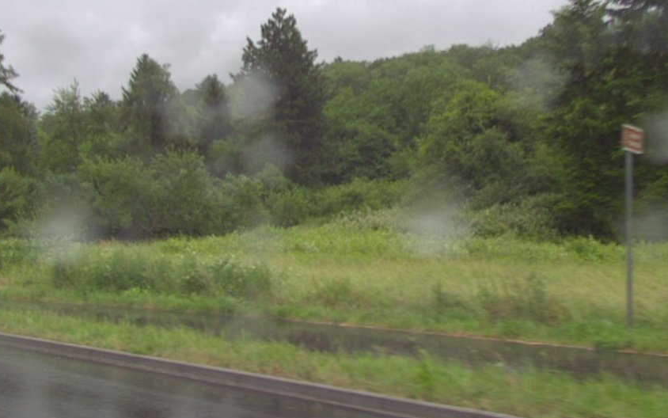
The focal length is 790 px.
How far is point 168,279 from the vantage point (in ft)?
57.4

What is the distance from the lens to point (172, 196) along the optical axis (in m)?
46.2

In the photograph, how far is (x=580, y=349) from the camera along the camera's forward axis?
10678 mm

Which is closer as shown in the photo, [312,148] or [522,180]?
[522,180]

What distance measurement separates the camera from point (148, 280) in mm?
17958

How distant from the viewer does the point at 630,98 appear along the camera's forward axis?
4259 centimetres

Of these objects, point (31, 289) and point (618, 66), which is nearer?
point (31, 289)

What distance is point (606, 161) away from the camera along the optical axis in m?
42.5

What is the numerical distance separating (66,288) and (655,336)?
14.3 metres

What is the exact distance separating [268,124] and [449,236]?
36.1 metres

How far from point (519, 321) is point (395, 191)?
2518 inches

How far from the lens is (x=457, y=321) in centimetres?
1277

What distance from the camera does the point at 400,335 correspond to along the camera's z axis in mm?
12695

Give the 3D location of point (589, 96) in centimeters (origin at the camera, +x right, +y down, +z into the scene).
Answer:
(1336, -578, 4338)

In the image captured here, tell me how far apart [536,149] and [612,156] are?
11151 mm

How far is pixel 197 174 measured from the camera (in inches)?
1881

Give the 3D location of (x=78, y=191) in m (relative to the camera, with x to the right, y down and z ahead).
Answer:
(-16.78, -1.12, 50.49)

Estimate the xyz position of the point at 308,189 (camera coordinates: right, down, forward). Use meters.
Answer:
(-2.68, -1.81, 78.08)

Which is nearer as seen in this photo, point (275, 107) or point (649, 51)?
point (649, 51)

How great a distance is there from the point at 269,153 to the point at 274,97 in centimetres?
534

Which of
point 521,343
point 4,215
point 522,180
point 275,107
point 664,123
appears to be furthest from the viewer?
point 275,107

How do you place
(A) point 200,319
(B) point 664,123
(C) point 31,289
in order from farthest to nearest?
(B) point 664,123 → (C) point 31,289 → (A) point 200,319

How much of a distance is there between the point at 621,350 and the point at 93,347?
7263 mm
